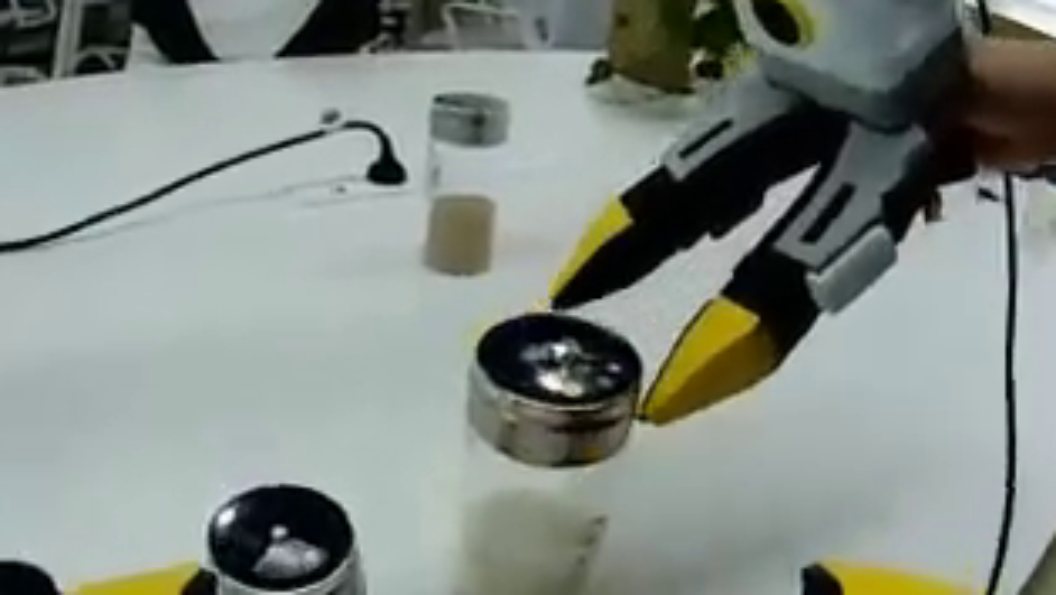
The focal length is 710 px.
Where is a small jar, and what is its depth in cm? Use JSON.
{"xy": [549, 405], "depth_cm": 19.7}
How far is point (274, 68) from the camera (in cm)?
104.1
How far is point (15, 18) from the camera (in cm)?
305.6
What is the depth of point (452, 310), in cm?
46.6
